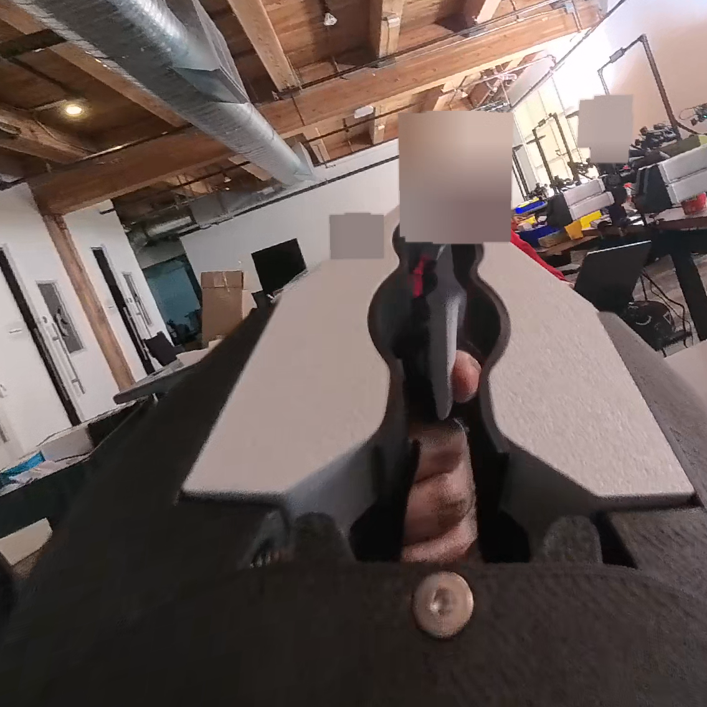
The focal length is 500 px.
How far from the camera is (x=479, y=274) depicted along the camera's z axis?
0.101m

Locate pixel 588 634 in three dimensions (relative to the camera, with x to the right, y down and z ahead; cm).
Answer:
(2.4, 2.7, 5.1)

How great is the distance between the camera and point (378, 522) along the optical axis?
8.54 inches

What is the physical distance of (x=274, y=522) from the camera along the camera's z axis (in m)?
0.070

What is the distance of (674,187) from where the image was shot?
3.671 feet

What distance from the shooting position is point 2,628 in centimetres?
36.7

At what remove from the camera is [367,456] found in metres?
0.074

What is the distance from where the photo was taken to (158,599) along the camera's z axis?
0.211 ft

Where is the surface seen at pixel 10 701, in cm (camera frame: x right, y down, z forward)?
(-3.0, 3.0, 6.0)

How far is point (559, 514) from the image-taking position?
0.223 ft

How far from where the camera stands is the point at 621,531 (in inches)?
2.42
